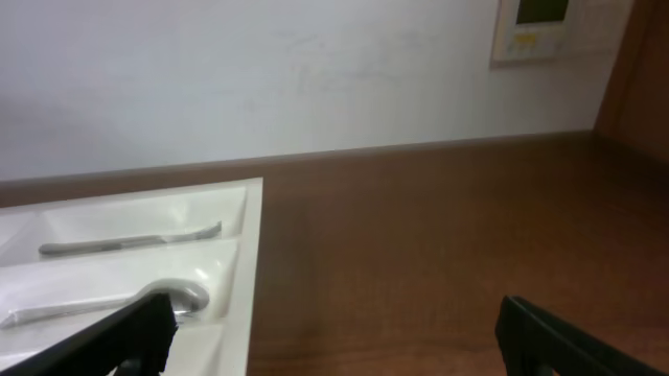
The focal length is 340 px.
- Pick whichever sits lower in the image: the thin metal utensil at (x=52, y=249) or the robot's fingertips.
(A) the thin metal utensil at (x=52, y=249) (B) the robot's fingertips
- (B)
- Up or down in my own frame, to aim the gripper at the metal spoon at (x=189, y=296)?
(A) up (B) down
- (B)
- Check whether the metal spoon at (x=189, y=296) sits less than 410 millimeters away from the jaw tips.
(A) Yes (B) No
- (A)
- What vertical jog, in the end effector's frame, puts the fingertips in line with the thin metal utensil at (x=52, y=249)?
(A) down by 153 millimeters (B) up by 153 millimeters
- (A)
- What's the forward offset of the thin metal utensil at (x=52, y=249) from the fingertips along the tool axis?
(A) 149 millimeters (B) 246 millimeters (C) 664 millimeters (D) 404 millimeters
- (B)
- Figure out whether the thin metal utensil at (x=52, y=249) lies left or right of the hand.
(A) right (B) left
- (B)
